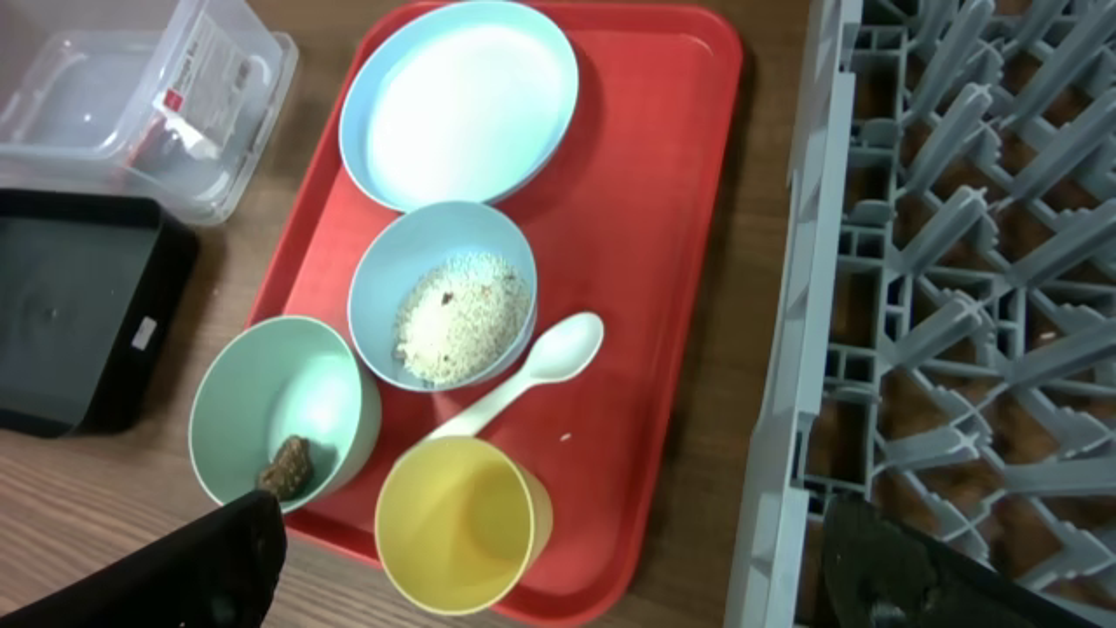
Question: For a 2 in opening, is the rice at column 462, row 313 narrow enough? (Y/N)
Answer: N

Question: I'd like the distance from the camera to the black tray at column 98, row 253. Answer in inches.
Answer: Close to 18.8 in.

